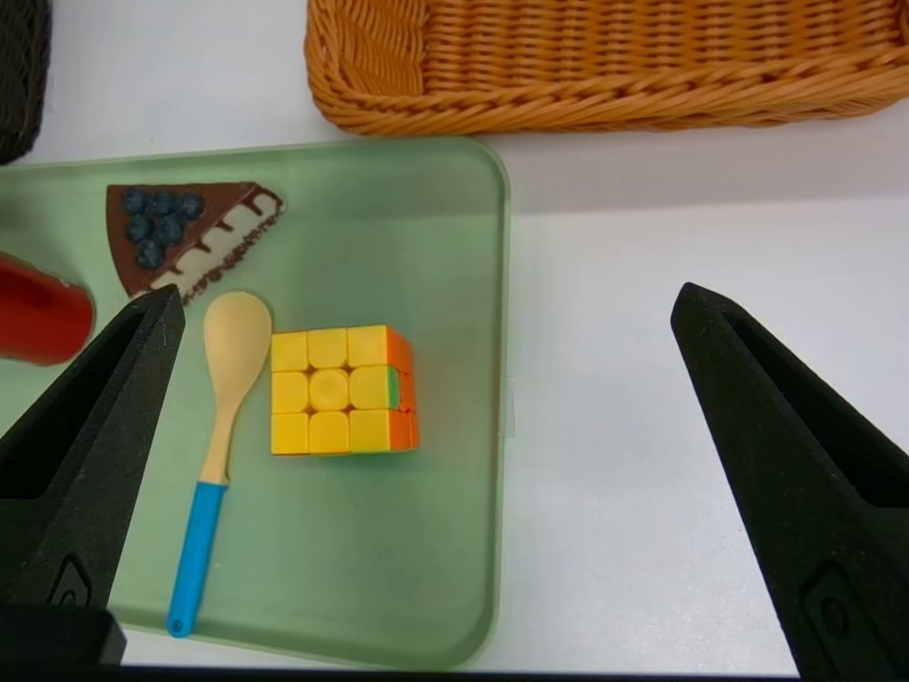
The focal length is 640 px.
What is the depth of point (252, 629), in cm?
32.7
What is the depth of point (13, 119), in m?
0.403
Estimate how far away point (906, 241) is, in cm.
28.5
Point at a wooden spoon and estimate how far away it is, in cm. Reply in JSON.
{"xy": [236, 316], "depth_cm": 35.2}
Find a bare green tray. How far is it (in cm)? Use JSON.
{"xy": [354, 552], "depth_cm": 32.0}
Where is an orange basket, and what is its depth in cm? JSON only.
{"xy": [446, 54], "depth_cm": 34.8}
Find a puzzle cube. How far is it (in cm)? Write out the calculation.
Position in the image: (341, 369)
Edge pixels: (272, 393), (414, 387)
Apparent size = √((414 − 272)² + (393 − 387)²) = 142 px
Actual size ≈ 6.9 cm
Depth = focal length × actual size ÷ apparent size = 640 × 6.9 ÷ 142 = 31.1 cm
